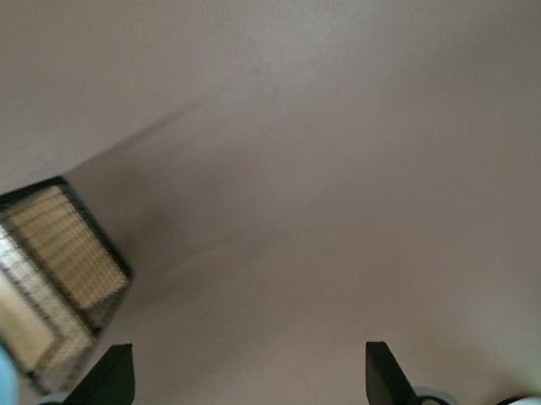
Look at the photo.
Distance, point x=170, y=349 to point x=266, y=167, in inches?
11
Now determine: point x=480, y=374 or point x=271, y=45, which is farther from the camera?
point x=480, y=374
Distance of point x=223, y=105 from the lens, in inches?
19
